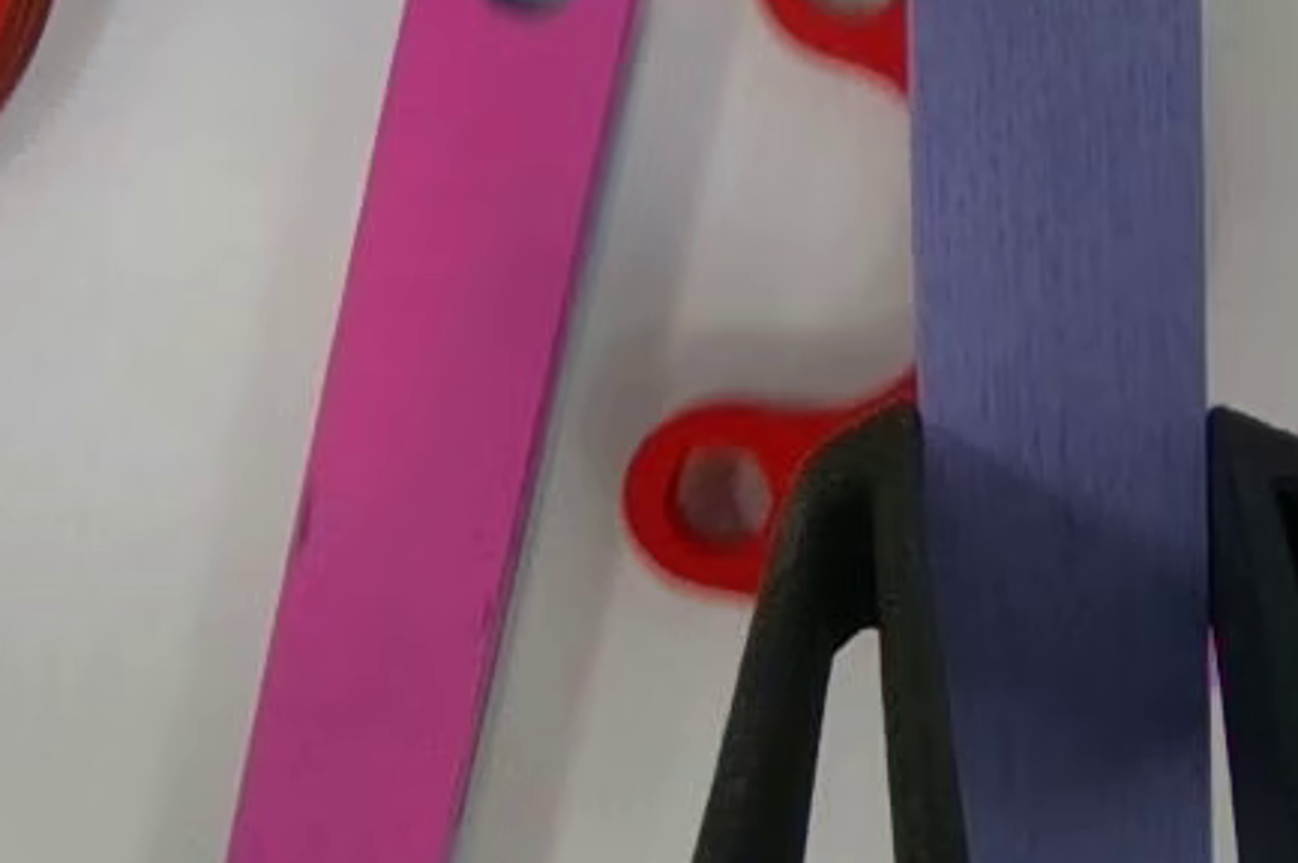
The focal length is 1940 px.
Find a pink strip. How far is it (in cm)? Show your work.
Location: (505, 61)
Opposite edges: (298, 523), (511, 569)
Span in the image = √((511 − 298)² + (569 − 523)²) = 218 px
Physical span ≈ 2.0 cm
Depth = focal length × physical span ÷ span in the image = 1940 × 2.0 ÷ 218 = 17.8 cm
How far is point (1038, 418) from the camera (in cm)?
12.3
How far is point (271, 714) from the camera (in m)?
0.179
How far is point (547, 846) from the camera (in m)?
0.191
